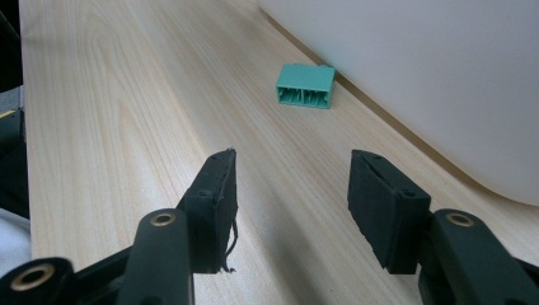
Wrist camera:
width (the brick): 0.031 m
the brick depth value: 0.157 m
